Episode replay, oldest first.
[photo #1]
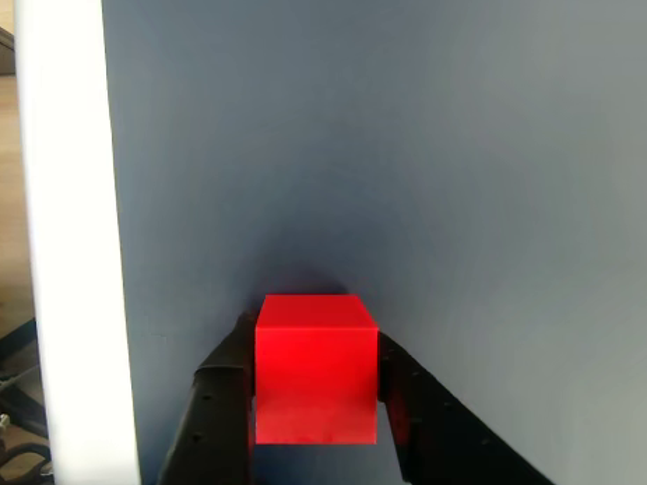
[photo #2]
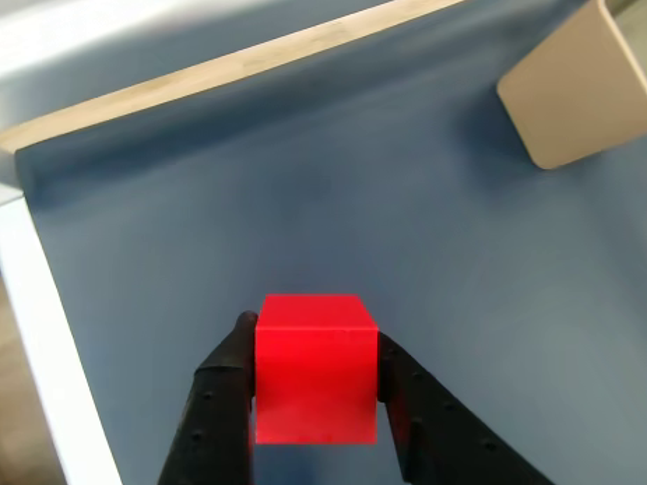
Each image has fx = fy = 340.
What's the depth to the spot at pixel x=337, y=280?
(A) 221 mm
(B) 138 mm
A
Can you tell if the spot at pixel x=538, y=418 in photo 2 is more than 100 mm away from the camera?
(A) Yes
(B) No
A
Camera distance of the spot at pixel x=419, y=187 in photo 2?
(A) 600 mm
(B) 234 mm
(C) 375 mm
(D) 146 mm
B
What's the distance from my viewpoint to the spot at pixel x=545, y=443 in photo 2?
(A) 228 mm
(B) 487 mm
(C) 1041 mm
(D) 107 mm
A
